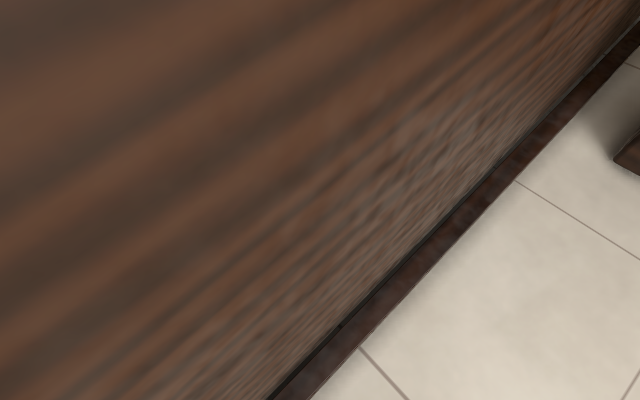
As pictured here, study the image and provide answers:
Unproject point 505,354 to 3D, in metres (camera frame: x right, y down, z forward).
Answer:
(0.392, 0.327, 0.704)

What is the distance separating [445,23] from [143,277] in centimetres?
25.8

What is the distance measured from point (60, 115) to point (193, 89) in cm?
4.5

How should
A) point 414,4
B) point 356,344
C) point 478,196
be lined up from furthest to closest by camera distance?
point 478,196 → point 356,344 → point 414,4

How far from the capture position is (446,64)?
28.4cm

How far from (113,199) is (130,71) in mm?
55

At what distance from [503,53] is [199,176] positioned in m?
0.37

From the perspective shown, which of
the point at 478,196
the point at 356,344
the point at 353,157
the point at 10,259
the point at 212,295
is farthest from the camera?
the point at 478,196

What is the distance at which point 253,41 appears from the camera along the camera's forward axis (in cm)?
13.7

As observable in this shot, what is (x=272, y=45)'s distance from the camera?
0.477ft

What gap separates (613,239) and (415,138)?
76.6cm

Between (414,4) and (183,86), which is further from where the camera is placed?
(414,4)

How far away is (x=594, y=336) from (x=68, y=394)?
903 mm

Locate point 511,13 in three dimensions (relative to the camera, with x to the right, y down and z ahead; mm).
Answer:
(181, -176, 314)

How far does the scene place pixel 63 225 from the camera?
0.425 ft

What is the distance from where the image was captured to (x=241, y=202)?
20.2cm

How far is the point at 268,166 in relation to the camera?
0.651 feet

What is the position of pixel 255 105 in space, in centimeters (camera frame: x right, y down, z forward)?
(-3.1, -4.6, 16.1)

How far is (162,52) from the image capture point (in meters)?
0.12

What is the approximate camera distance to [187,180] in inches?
6.31

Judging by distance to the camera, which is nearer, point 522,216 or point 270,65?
point 270,65

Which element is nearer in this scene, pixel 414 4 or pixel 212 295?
pixel 414 4

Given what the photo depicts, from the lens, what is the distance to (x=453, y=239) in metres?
0.79
